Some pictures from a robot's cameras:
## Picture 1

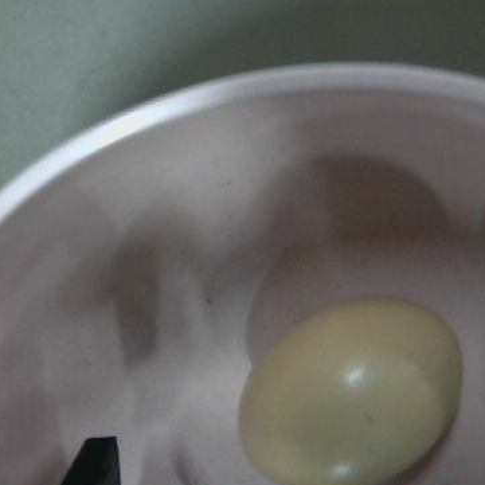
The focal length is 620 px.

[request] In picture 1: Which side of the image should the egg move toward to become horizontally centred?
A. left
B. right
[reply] A. left
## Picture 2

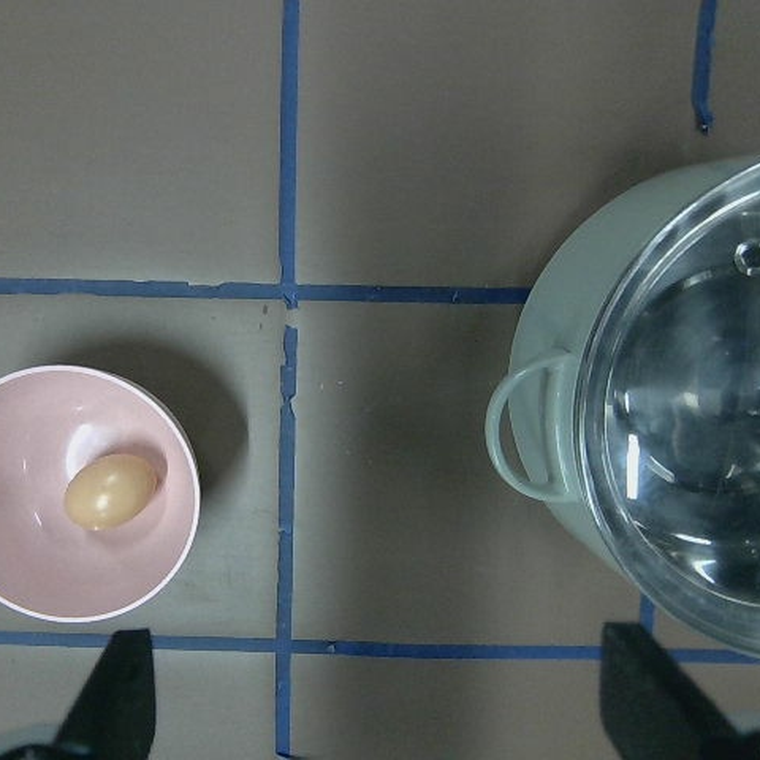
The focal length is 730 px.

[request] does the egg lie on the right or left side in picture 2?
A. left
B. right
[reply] A. left
